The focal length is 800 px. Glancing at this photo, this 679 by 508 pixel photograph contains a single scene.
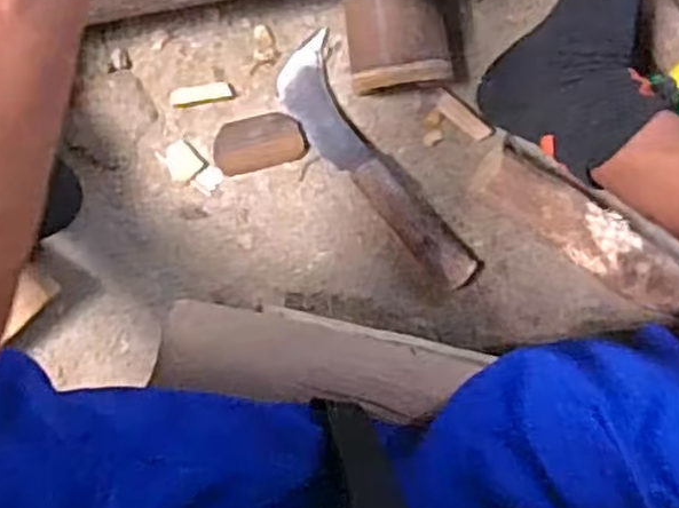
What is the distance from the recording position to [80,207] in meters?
0.653

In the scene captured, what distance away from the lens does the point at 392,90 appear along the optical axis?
672 mm

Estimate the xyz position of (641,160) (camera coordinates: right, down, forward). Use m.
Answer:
(0.208, -0.064, 0.539)

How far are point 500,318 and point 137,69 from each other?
376 millimetres

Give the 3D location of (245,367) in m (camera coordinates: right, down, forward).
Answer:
(-0.062, 0.075, 0.547)

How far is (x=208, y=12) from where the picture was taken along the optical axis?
0.653 meters

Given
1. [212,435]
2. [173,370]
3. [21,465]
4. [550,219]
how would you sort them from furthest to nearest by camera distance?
[550,219], [173,370], [212,435], [21,465]

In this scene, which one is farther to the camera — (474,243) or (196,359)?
(474,243)

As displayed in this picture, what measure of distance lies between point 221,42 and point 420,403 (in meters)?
0.333

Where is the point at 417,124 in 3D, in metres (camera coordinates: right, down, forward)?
(0.067, -0.112, 0.680)

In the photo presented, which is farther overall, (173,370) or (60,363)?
(60,363)

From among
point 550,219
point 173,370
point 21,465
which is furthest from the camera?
point 550,219

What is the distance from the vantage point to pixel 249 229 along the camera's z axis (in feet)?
2.214

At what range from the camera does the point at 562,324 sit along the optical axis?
0.706m

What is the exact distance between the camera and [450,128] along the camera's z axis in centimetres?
68.1

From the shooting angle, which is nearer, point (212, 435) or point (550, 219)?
point (212, 435)

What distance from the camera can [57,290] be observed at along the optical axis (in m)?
0.651

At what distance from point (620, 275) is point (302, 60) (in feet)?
1.044

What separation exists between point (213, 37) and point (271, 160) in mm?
114

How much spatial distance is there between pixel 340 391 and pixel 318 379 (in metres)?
0.017

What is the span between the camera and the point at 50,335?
26.26 inches

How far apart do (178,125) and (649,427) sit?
1.391 feet

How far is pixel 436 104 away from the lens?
2.227 ft
